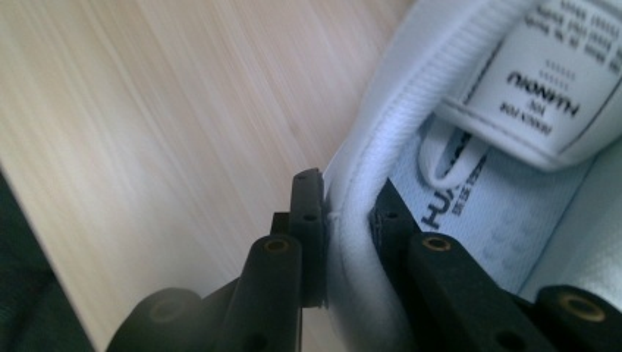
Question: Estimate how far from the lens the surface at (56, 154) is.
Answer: About 17.1 cm.

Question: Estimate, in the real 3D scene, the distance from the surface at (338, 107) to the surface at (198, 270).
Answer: Roughly 11.4 cm.

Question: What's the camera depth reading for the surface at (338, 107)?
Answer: Its depth is about 16.8 cm.

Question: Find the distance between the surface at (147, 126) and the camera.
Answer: The camera is 17.0 cm from the surface at (147, 126).

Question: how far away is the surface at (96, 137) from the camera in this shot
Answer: Roughly 17.0 cm.

